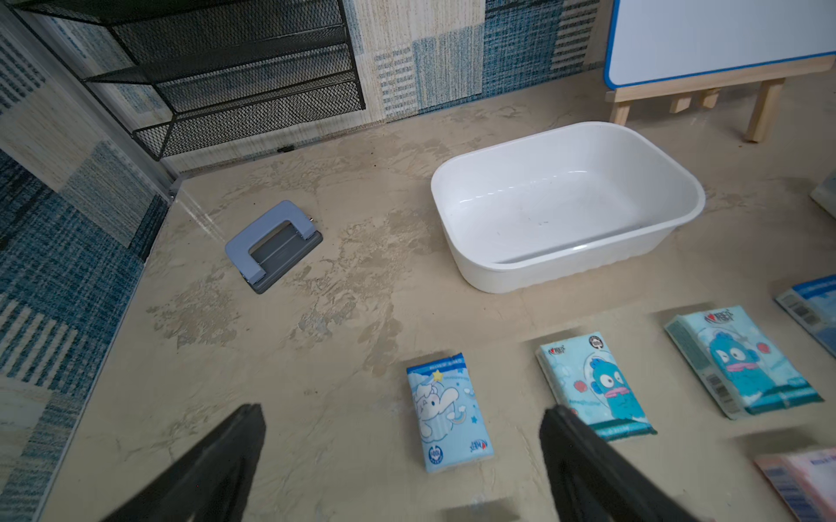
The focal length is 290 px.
Along the camera's viewing axis, the pale blue packet located at (451, 423) is 220 millimetres out.
To line the gripper up with the pale blue packet located at (451, 423) in its own frame, it must move 118 millimetres down.
The white storage box located at (558, 202) lies ahead of the gripper tips, along the gripper axis, by 287 millimetres.
The left/right gap between the gripper fingers and the pale blue packet located at (451, 423) measures 35 millimetres to the right.
